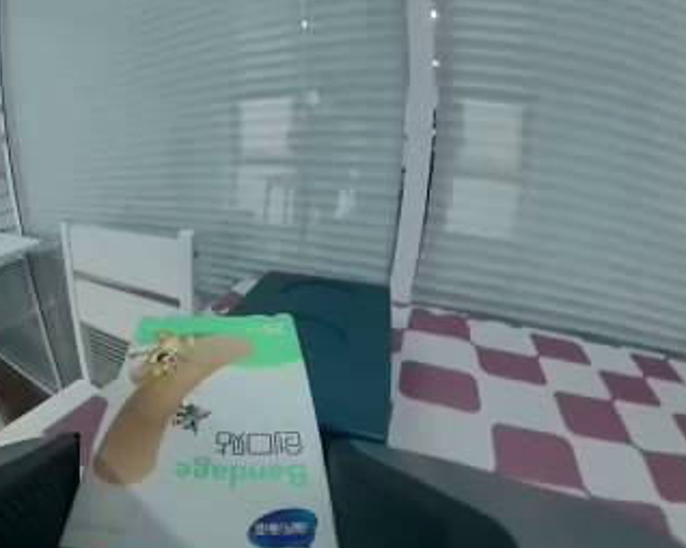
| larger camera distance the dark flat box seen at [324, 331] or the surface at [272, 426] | the dark flat box seen at [324, 331] |
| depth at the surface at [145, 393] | 0.086 m |
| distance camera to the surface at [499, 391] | 0.342 m |
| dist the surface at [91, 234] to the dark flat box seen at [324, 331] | 0.498 m |
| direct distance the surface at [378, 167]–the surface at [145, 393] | 0.456 m |
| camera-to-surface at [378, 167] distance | 0.484 m |
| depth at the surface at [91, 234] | 0.478 m |
